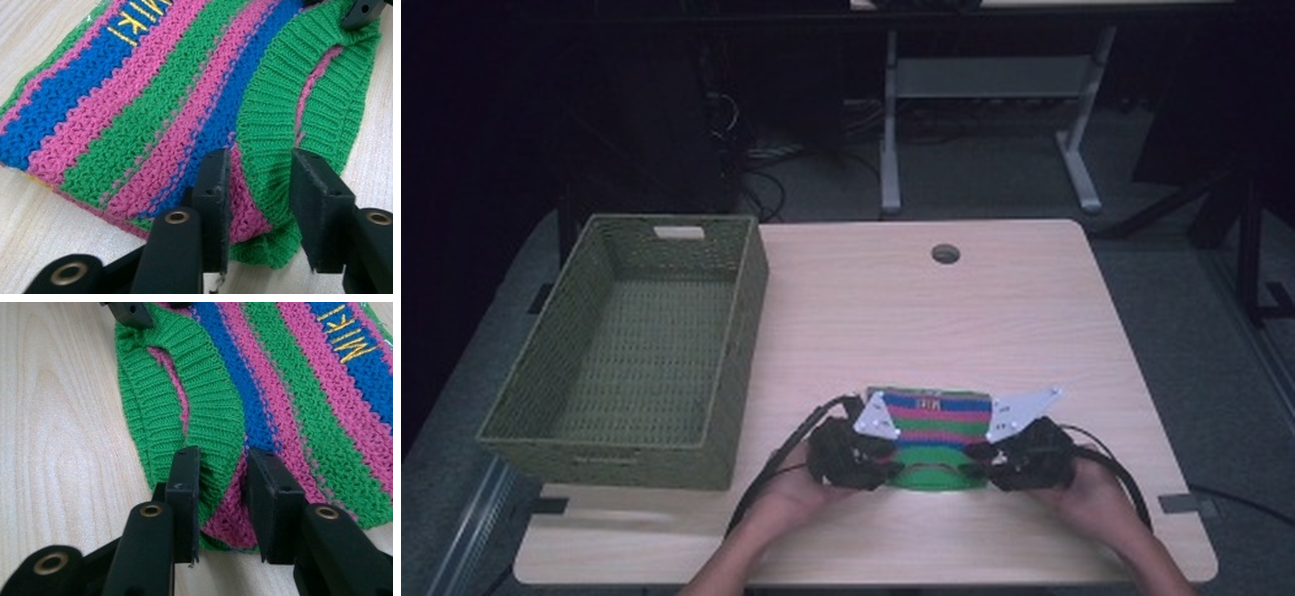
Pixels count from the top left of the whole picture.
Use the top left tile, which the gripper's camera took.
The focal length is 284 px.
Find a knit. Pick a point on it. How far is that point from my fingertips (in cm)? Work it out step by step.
Where the fingertips would meet: pixel (259, 173), depth ≈ 11.4 cm
Knit: pixel (154, 116), depth ≈ 11.2 cm
Forward = object depth − fingertip depth = 11.2 − 11.4 = -0.2 cm
Right of the fingertips ≈ -4.2 cm
Down from the fingertips ≈ -2.3 cm
Total distance = √(forward² + right² + down²) = √((-0.2)² + (-4.2)² + (-2.3)²) = 4.8 cm
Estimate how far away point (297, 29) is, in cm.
13.2
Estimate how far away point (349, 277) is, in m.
0.07
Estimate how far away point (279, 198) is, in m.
0.10
